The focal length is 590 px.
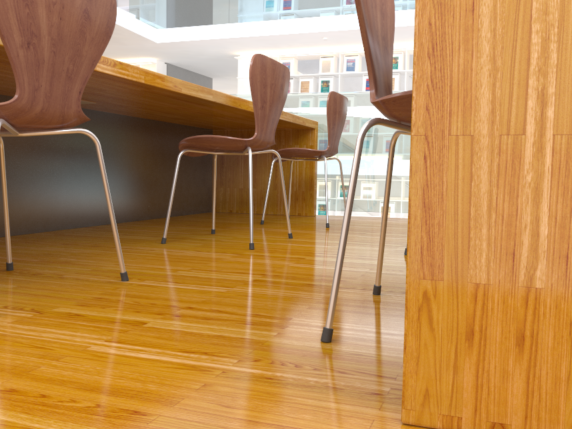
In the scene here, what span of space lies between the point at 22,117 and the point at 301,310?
2.24 feet

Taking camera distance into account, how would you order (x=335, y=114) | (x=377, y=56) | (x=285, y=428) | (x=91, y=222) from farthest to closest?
(x=335, y=114) → (x=91, y=222) → (x=377, y=56) → (x=285, y=428)

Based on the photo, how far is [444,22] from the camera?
60 centimetres

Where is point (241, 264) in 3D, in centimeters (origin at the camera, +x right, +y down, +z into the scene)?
(-13, 15, 175)

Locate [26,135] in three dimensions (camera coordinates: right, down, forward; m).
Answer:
(-0.56, -0.17, 1.29)

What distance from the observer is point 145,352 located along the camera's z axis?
34.6 inches

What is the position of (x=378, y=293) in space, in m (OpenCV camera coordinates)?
(0.21, 0.18, 1.33)

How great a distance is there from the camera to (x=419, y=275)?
2.04 ft

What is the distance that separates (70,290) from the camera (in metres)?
1.32

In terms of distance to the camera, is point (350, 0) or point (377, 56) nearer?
point (377, 56)

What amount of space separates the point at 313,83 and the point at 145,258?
28.0ft

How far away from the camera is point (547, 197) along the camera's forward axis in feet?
1.89

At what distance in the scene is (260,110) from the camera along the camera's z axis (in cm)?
217

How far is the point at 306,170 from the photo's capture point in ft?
12.4

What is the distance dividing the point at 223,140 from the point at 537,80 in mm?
1640

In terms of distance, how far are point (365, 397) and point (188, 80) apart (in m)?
11.9

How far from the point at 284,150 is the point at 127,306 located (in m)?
2.00

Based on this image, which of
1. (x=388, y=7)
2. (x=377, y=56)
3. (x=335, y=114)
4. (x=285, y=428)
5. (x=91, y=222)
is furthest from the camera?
(x=335, y=114)

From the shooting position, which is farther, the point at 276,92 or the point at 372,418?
the point at 276,92

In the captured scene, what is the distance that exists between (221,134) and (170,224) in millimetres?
1138

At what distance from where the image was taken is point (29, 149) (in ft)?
8.05

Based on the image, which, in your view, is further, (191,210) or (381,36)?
(191,210)

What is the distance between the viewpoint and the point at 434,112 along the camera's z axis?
0.61 metres
